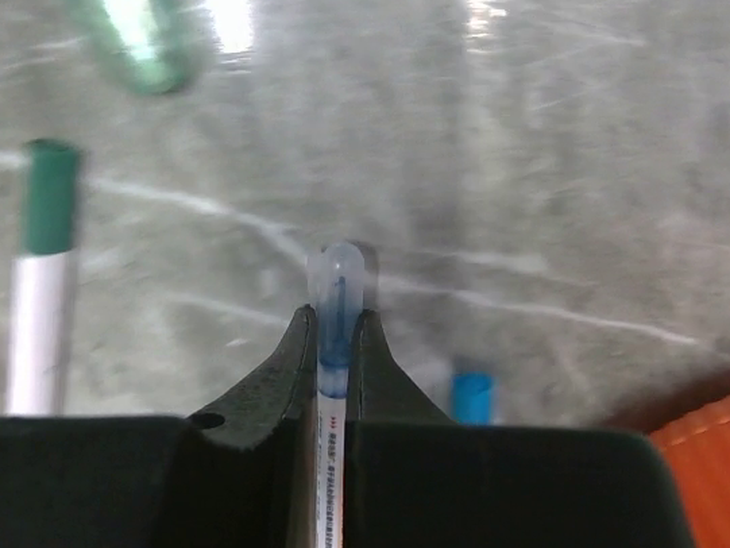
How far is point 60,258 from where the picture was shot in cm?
15.0

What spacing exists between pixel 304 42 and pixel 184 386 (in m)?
0.112

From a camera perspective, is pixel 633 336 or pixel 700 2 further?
pixel 633 336

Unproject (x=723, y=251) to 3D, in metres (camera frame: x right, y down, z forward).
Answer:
(0.095, -0.006, 0.140)

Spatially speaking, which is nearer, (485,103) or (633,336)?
(485,103)

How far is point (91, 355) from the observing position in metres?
0.169

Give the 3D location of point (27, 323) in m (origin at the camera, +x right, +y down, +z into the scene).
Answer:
(-0.099, 0.014, 0.154)

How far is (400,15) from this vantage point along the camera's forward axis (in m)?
0.122

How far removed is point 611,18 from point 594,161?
3.3cm

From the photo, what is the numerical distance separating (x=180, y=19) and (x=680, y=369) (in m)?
0.166

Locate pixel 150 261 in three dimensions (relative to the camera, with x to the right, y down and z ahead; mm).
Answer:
(-62, -4, 153)

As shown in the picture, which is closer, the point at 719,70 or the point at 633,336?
the point at 719,70

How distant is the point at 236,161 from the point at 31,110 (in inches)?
2.22

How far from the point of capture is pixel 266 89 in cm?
13.1

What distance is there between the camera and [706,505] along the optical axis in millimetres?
118

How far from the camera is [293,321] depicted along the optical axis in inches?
5.20

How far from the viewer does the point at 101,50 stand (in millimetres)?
129

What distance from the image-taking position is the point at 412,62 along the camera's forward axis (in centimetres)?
12.6

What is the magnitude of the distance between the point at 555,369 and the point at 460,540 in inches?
5.46

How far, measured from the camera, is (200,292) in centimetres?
15.6

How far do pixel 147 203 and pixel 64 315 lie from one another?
0.162ft
